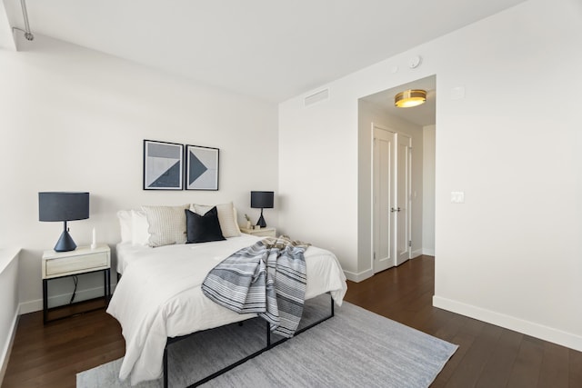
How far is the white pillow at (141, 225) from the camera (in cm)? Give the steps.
Edges: (139, 210), (141, 245)
True size ≈ 38.8 cm
Size in the image = √((141 − 139)² + (245 − 210)²) = 35 px
Focal length ≈ 260 px
Distance = focal length × true size ÷ size in the image = 260 × 38.8 ÷ 35 = 288.2 cm
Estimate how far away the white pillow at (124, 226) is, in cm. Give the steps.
Edges: (123, 210), (126, 242)
True size ≈ 37.7 cm
Size in the image = √((126 − 123)² + (242 − 210)²) = 32 px
Distance = focal length × true size ÷ size in the image = 260 × 37.7 ÷ 32 = 306.3 cm
